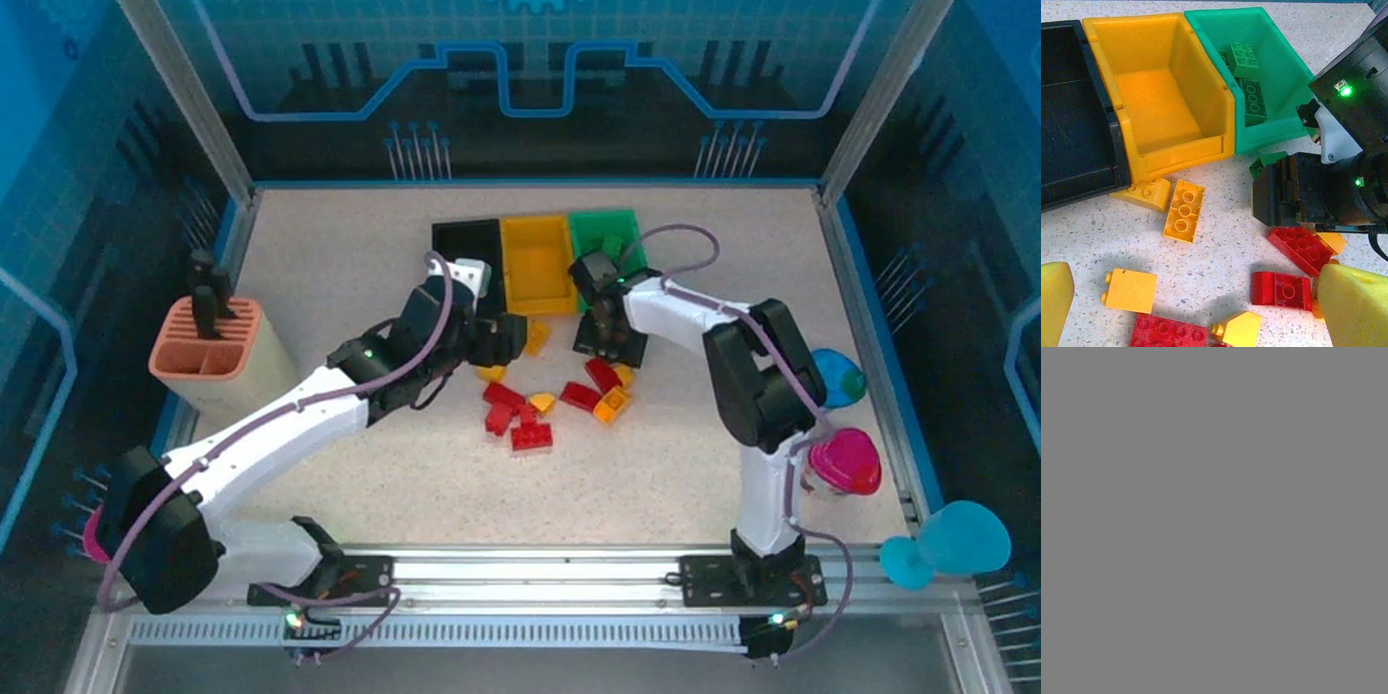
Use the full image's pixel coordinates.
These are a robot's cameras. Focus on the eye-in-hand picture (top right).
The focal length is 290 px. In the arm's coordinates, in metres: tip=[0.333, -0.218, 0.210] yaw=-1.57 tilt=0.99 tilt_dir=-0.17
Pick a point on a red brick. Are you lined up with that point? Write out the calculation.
Red brick: pixel (1300, 249)
Going straight down, the gripper lands at: (1145, 308)
Offset right in the image ≈ 0.161 m
Offset up in the image ≈ 0.062 m
Image right, in the arm's axes = (cos(yaw), sin(yaw)) = (cos(-1.57), sin(-1.57)) = (0.001, -1.000)
Image up, in the arm's axes = (-sin(yaw), cos(yaw)) = (1.000, 0.001)
Move = offset right × image right + offset up × image up = 0.161 × (0.001, -1.000) + 0.062 × (1.000, 0.001) = (0.062, -0.161) m
Target = tip + move = (0.333, -0.218) + (0.062, -0.161) = (0.395, -0.379) m
Distance to move = √(0.062² + (-0.161)²) = 0.173 m
Lined up (within 0.02 m)? 0.173 ≥ 0.02, so no
